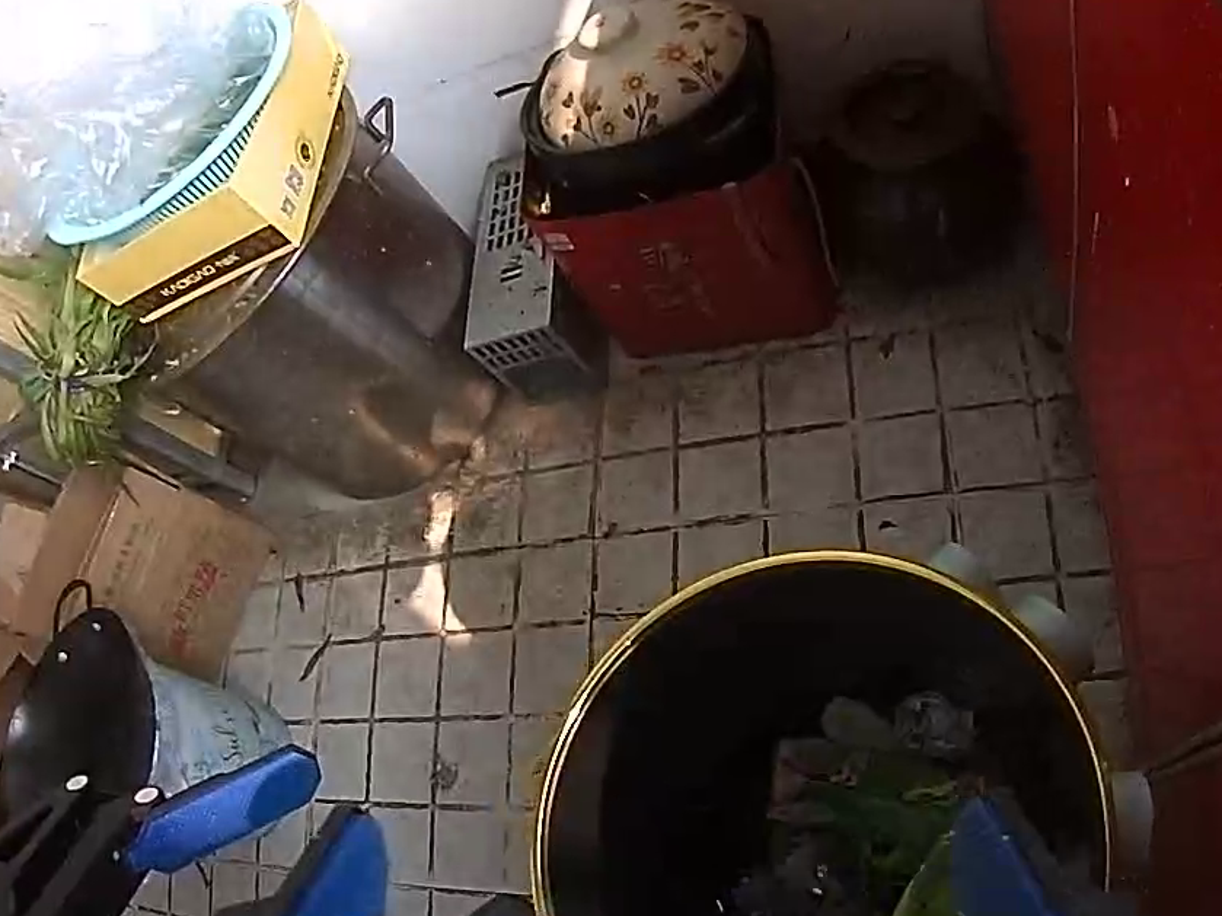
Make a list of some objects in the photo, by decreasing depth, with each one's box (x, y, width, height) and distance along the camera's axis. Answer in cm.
1. cardboard box: [9, 466, 265, 216], 107.0 cm
2. large metal pot: [154, 93, 344, 407], 90.5 cm
3. red box: [533, 157, 303, 200], 86.2 cm
4. green plant: [22, 277, 128, 189], 77.1 cm
5. yellow box: [77, 0, 271, 320], 70.1 cm
6. blue plastic basket: [47, 4, 244, 242], 65.1 cm

